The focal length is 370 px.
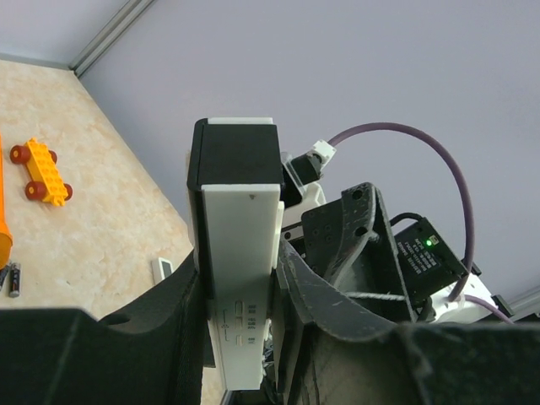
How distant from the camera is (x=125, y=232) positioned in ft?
2.082

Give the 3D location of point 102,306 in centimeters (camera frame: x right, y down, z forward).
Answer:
(-23.9, 14.9, 50.1)

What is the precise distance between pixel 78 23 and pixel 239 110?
14.92 inches

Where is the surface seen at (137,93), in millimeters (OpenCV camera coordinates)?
(-315, -260, 846)

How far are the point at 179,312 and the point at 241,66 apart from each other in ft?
2.584

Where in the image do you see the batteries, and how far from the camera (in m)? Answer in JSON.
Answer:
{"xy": [14, 281], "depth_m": 0.403}

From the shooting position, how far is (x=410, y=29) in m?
0.729

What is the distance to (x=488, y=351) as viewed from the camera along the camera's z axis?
3.3 centimetres

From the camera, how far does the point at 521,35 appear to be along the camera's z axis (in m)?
0.704

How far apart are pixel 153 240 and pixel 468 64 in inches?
27.58

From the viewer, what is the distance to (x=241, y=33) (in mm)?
779

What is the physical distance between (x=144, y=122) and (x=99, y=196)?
0.963 feet

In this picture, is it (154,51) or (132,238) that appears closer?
(132,238)

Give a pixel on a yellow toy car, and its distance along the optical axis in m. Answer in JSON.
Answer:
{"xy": [39, 171], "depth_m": 0.505}

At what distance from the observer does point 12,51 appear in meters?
0.649

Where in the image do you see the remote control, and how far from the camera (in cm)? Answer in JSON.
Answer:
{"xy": [239, 245], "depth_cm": 9.9}

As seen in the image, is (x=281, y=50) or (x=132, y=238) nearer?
(x=132, y=238)

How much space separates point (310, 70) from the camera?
776mm

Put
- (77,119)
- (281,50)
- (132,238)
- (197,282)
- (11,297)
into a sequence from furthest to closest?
(281,50) > (77,119) > (132,238) > (11,297) > (197,282)

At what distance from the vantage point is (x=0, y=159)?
45.6 centimetres
